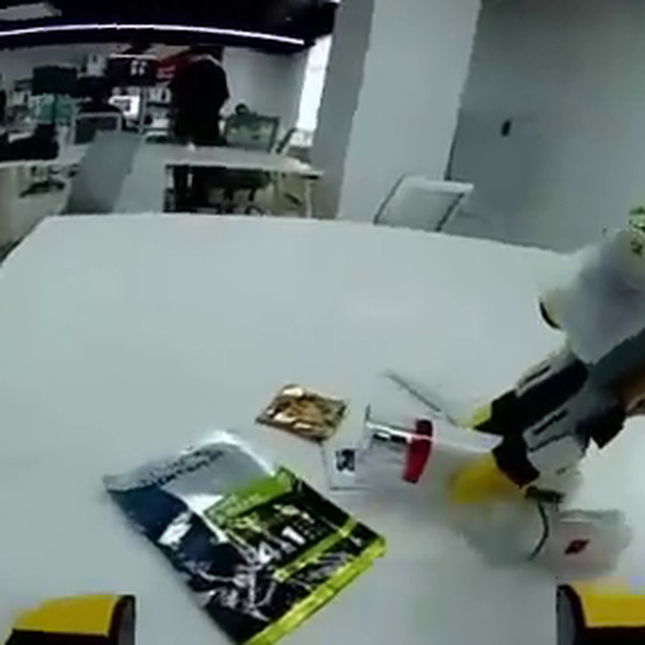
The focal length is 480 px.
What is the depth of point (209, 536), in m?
0.28
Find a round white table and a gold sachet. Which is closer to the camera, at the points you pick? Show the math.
Round white table: pixel (154, 330), depth ≈ 50.6 cm
Gold sachet: pixel (303, 412), depth ≈ 41.6 cm
Compare the depths: 41.6 < 50.6
Answer: gold sachet
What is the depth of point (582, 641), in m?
0.08
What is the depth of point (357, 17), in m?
2.41
